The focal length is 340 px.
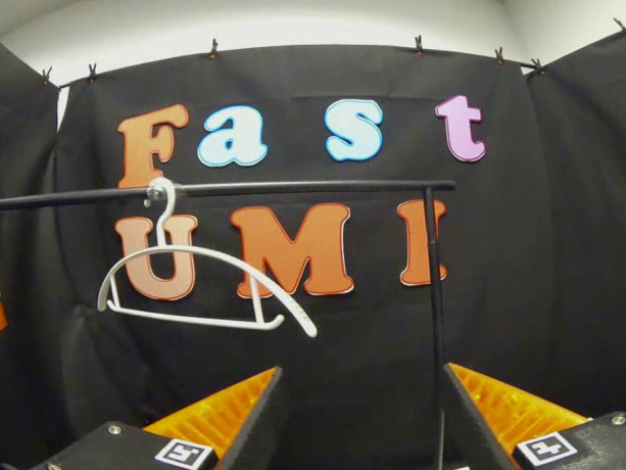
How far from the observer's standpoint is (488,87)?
1.095 metres

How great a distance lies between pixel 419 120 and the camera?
3.500 ft

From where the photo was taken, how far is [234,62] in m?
1.068

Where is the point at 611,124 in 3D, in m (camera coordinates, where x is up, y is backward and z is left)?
(0.462, -0.738, -1.077)

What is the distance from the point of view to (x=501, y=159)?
1.080 metres

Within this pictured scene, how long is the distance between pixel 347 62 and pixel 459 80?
46.8cm

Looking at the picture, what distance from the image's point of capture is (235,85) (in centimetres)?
106.4

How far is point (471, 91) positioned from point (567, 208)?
0.687m

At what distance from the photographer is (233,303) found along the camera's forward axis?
3.431 ft

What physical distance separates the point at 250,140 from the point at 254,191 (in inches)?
27.32

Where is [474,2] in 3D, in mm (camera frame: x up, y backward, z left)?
(1851, -1482, -1049)

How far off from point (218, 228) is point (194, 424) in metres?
0.981

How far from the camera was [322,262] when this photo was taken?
1.044 m

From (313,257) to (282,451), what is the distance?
947 mm

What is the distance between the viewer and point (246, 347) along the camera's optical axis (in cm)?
105.3

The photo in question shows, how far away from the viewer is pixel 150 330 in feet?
3.514

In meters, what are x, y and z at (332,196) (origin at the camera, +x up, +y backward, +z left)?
(0.140, -1.041, -0.062)

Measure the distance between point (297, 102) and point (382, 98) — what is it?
310 millimetres
